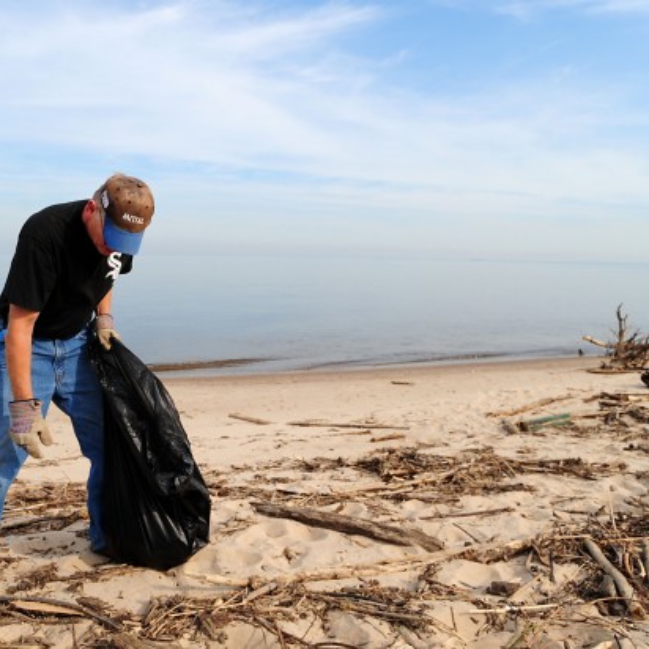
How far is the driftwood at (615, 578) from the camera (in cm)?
282.8
